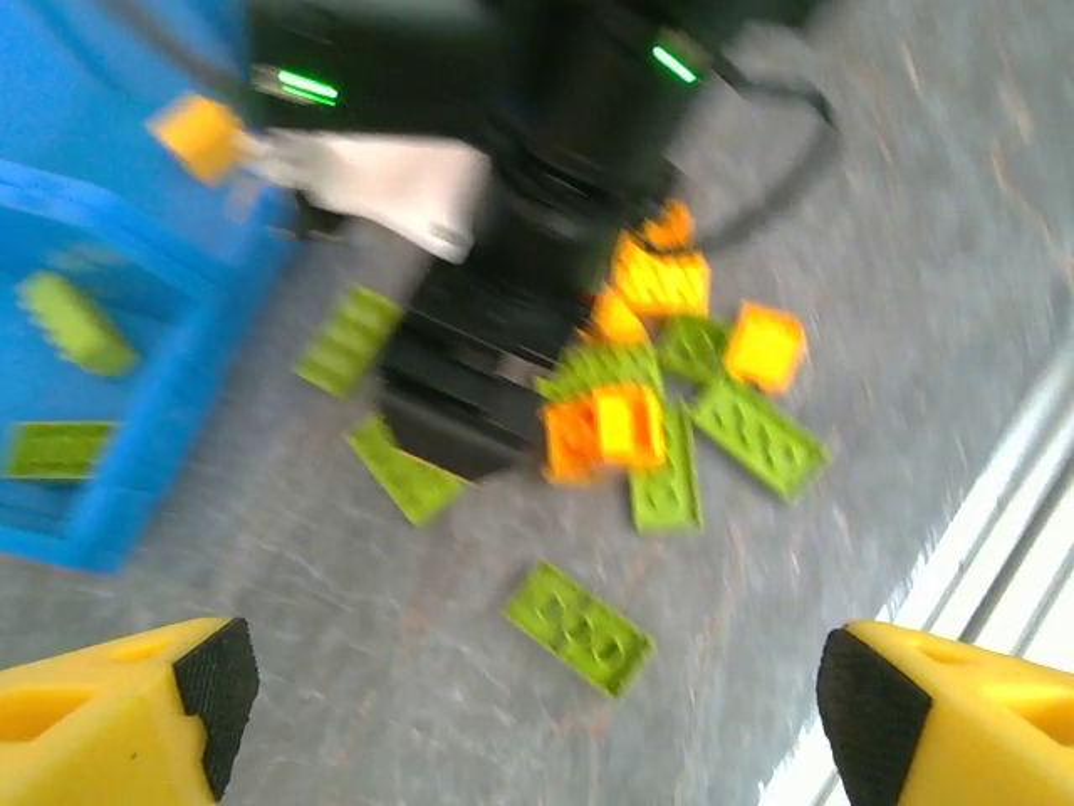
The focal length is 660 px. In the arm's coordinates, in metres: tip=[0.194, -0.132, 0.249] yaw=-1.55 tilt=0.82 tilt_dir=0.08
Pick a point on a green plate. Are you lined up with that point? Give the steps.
Green plate: at (579, 625)
Spot straight below the gripper: (577, 657)
Offset right in the image: about 0.001 m
Offset up in the image: about 0.014 m
Image right, in the arm's axes = (cos(yaw), sin(yaw)) = (cos(-1.55), sin(-1.55)) = (0.021, -1.000)
Image up, in the arm's axes = (-sin(yaw), cos(yaw)) = (1.000, 0.021)
Move = offset right * image right + offset up * image up = 0.001 * (0.021, -1.000) + 0.014 * (1.000, 0.021) = (0.014, -0.001) m
New position = tip + move = (0.194, -0.132) + (0.014, -0.001) = (0.208, -0.133) m
Distance to move = sqrt(0.014^2 + (-0.001)^2) = 0.014 m
Lined up (within 0.02 m)? 0.014 < 0.02, so yes
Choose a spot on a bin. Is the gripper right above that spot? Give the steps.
Bin: at (101, 487)
Spot straight below the gripper: (577, 657)
Offset right in the image: about -0.221 m
Offset up in the image: about 0.076 m
Image right, in the arm's axes = (cos(yaw), sin(yaw)) = (cos(-1.55), sin(-1.55)) = (0.021, -1.000)
Image up, in the arm's axes = (-sin(yaw), cos(yaw)) = (1.000, 0.021)
Move = offset right * image right + offset up * image up = -0.221 * (0.021, -1.000) + 0.076 * (1.000, 0.021) = (0.071, 0.223) m
New position = tip + move = (0.194, -0.132) + (0.071, 0.223) = (0.265, 0.091) m
Distance to move = sqrt(0.071^2 + 0.223^2) = 0.234 m
Lined up (within 0.02 m)? 0.234 >= 0.02, so no
